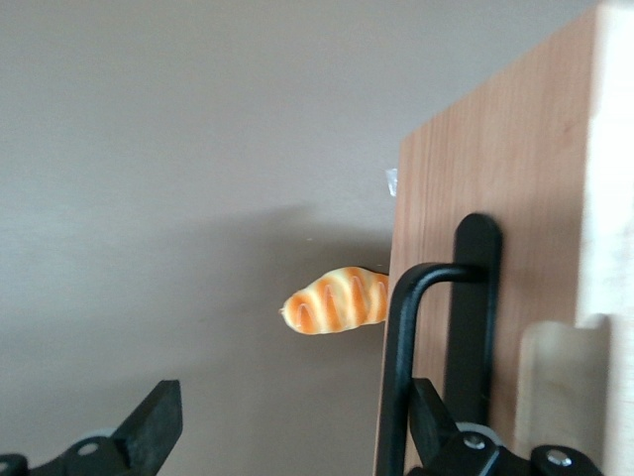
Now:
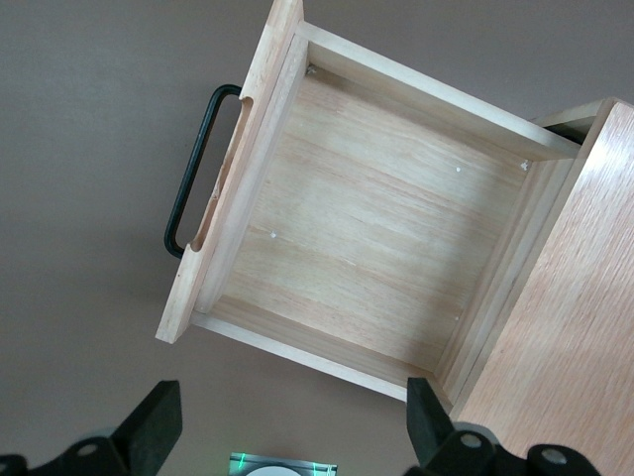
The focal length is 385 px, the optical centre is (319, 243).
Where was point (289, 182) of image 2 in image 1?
hidden
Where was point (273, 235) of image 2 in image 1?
out of view
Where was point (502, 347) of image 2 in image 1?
out of view
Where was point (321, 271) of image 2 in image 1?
out of view
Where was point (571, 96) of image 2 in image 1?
out of view
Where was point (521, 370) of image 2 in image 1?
out of view
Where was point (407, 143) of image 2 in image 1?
out of view
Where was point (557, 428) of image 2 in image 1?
out of view
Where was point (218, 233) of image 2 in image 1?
out of view
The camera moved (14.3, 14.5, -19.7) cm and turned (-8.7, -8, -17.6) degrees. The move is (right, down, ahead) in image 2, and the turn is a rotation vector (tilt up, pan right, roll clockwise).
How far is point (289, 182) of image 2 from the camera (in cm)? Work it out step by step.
Same point in image 1: hidden, so can't triangulate
Estimated depth ≈ 41.3 cm
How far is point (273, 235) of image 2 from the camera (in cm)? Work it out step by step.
Same point in image 1: out of view, so can't triangulate
Estimated depth ≈ 42.3 cm
